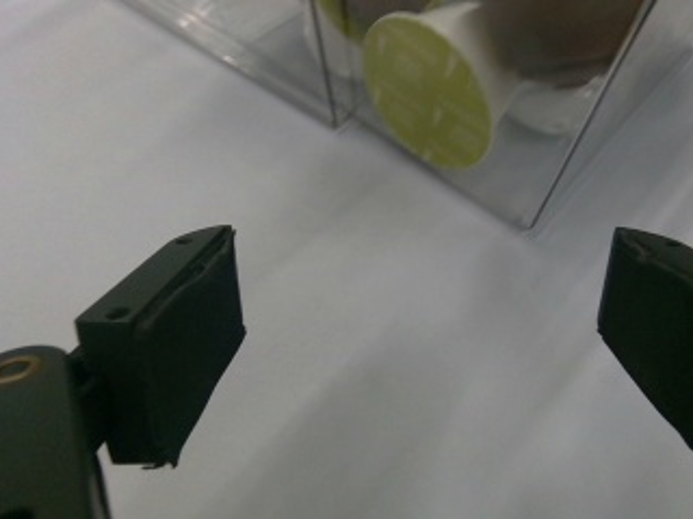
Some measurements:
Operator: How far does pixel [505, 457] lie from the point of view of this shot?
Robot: About 12.5 cm
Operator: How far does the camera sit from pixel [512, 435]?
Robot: About 12.8 cm
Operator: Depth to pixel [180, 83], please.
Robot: About 22.0 cm
